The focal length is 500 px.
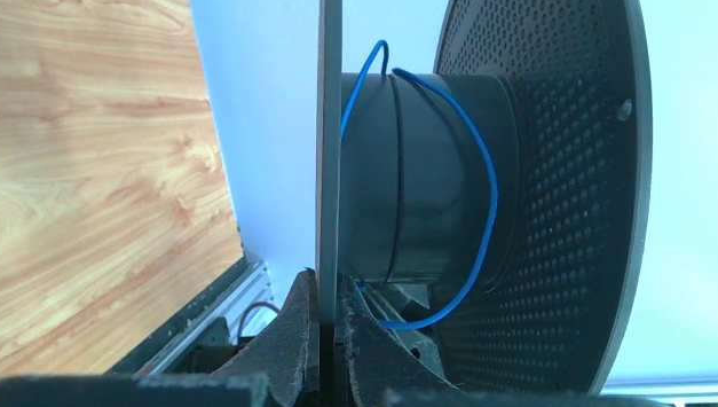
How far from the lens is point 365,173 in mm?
161

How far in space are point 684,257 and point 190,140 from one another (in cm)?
77.3

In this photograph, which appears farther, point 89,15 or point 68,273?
point 89,15

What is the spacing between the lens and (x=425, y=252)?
169mm

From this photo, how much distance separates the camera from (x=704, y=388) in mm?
833

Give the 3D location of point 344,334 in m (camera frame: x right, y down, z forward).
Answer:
(-0.003, 0.025, 0.095)

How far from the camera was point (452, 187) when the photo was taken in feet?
0.537

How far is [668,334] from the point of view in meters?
0.824

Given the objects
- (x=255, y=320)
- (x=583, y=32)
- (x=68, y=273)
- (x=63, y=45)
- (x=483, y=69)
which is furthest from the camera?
(x=255, y=320)

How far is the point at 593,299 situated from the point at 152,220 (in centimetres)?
55.5

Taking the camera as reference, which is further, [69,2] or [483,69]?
[69,2]

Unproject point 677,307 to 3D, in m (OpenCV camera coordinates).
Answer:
(0.511, 0.168, 0.812)

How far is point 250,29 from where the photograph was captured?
827mm

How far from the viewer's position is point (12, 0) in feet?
1.373

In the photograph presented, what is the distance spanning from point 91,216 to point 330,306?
1.512ft

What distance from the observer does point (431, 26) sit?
79.0cm

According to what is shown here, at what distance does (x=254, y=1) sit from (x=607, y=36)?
31.10 inches

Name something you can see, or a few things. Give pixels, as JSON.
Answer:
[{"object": "thin blue cable", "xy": [491, 172]}]
